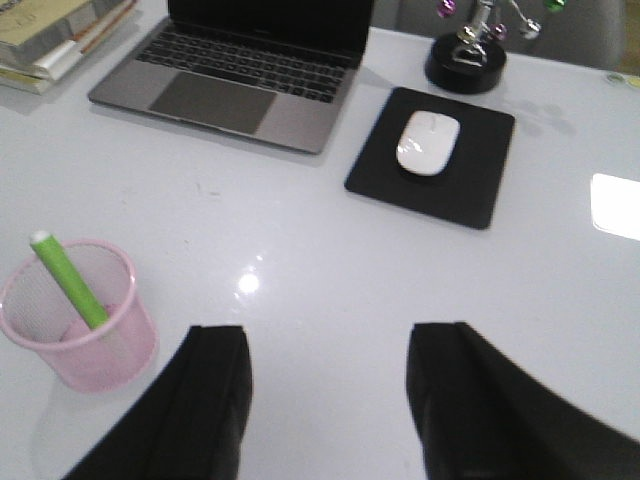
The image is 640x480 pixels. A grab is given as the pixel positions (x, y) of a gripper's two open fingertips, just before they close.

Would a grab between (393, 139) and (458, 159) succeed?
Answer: Yes

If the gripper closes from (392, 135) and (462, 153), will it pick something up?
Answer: Yes

